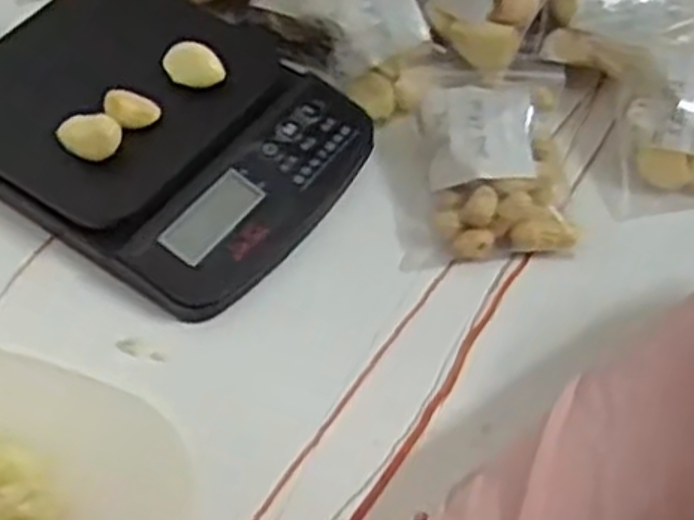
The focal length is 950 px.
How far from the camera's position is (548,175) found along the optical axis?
42.5cm

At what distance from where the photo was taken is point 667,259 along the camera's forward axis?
42.7cm

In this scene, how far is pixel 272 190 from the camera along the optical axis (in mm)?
431

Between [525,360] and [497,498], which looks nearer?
[497,498]

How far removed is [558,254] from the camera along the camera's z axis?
1.375 ft

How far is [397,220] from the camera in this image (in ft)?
1.427

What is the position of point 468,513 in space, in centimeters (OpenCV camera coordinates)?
(3.9, 8.1, 30.2)

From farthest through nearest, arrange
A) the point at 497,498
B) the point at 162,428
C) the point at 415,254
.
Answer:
the point at 415,254 > the point at 162,428 > the point at 497,498

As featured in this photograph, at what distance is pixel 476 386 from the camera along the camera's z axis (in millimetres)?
386

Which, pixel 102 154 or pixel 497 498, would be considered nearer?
pixel 497 498

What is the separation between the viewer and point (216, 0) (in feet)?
1.642

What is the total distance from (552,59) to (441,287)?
13.5 cm

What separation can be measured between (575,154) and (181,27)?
0.202 m

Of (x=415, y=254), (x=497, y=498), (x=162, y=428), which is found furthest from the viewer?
(x=415, y=254)

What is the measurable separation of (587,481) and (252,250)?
0.589 ft

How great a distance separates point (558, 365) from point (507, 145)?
100 millimetres

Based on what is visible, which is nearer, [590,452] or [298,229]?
[590,452]

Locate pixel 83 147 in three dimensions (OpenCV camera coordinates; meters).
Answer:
(-0.114, -0.049, 0.419)

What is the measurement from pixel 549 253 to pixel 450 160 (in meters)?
0.061

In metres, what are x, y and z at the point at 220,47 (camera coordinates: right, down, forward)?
(-0.059, -0.100, 0.451)

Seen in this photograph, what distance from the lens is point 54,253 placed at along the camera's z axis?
0.431 metres

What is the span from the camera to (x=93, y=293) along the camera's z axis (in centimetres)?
41.9

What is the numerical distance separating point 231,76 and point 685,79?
21.1cm
